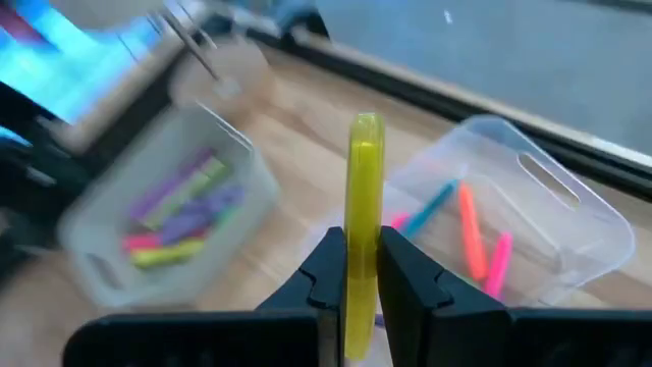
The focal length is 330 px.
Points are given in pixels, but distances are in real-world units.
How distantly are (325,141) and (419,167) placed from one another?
0.116 m

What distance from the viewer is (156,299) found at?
315 mm

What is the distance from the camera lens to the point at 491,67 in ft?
3.813

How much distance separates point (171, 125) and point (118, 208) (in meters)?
0.114

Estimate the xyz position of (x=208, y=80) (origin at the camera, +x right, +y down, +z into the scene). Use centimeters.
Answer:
(-16.9, -14.3, 45.5)

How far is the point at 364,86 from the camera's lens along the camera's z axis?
16.48 inches

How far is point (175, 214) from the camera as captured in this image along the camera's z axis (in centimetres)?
38.8

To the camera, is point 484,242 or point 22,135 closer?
point 484,242

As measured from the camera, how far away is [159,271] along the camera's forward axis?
0.378 m

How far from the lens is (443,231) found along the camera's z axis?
31.3 cm

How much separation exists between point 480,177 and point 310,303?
30.7 centimetres

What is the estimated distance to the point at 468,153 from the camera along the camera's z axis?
341 millimetres

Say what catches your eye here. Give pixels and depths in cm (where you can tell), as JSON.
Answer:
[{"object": "clear bin", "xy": [509, 204]}, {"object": "yellow marker", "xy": [365, 194], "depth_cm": 9.7}]

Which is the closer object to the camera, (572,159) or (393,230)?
(393,230)

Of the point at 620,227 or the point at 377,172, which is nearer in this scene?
the point at 377,172

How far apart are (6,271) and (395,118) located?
1.776ft

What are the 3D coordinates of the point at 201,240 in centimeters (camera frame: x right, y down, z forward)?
(-14.5, 6.3, 36.7)

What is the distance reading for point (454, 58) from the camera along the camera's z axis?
3.997ft
